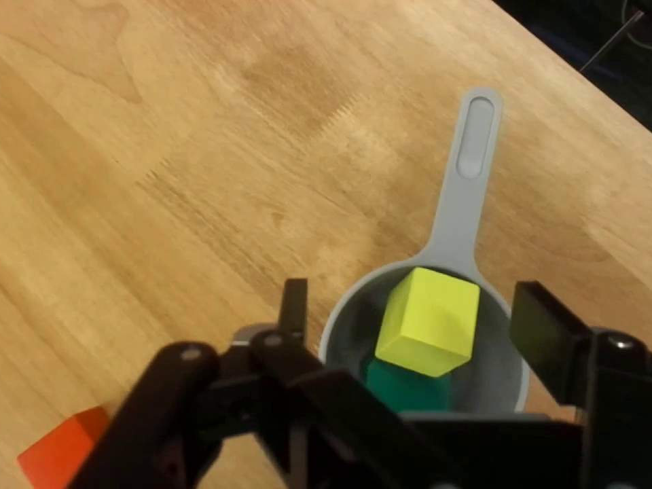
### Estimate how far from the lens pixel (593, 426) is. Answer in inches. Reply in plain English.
Pixel (593, 426) is at a depth of 3.3 inches.

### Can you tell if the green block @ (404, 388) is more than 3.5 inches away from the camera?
yes

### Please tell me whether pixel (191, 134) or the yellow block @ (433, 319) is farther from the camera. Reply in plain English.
Ranking pixel (191, 134) and the yellow block @ (433, 319) by depth, the farther comes out as pixel (191, 134).

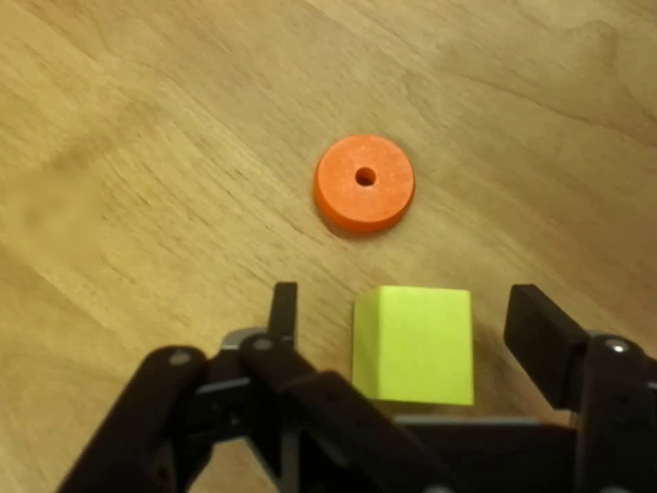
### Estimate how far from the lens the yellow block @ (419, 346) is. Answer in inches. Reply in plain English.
The yellow block @ (419, 346) is at a depth of 6.0 inches.

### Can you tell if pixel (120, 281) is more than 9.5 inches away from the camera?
no

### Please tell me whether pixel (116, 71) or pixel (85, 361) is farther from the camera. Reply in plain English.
Ranking pixel (116, 71) and pixel (85, 361) by depth, the farther comes out as pixel (116, 71).

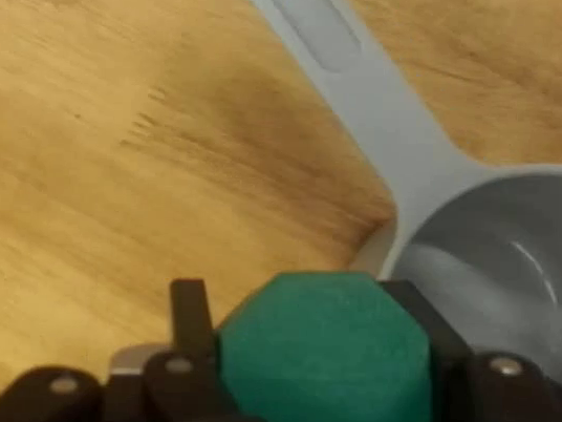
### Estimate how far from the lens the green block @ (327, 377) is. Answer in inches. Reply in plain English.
The green block @ (327, 377) is at a depth of 5.3 inches.

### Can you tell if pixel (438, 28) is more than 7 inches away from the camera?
yes

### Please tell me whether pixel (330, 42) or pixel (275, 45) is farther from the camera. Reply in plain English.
Ranking pixel (330, 42) and pixel (275, 45) by depth, the farther comes out as pixel (275, 45).

